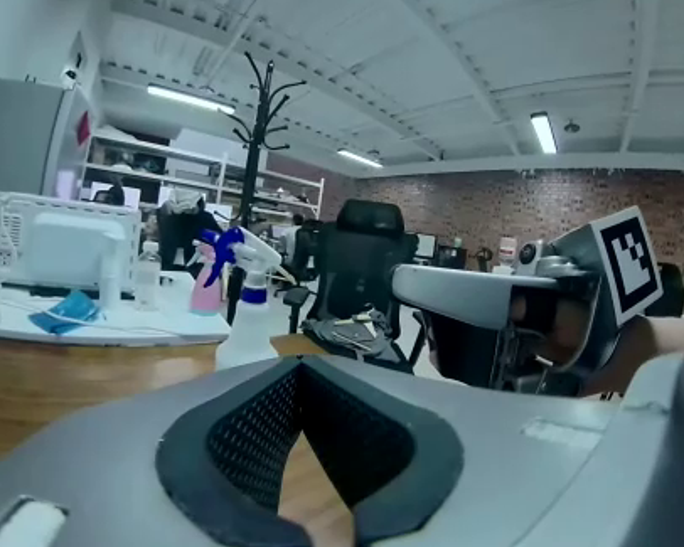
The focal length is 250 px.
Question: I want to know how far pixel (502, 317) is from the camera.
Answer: 0.14m.

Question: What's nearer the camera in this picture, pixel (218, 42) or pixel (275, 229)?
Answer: Pixel (218, 42).

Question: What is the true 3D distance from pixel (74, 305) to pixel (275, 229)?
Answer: 2.97m.

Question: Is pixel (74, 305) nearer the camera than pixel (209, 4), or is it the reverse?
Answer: Pixel (74, 305).

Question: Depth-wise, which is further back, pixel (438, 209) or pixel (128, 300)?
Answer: Pixel (438, 209).

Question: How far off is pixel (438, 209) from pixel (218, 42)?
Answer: 4.01m.

